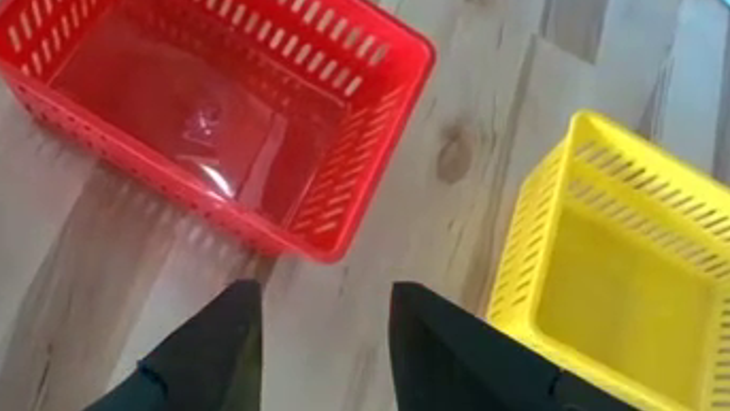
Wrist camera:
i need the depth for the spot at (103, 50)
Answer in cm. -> 29.7
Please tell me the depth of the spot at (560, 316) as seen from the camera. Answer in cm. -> 35.4
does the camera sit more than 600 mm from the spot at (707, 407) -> No
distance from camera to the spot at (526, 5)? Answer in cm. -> 42.4
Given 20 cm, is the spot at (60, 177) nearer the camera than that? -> No
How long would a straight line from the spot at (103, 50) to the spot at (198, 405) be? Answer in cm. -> 26.9
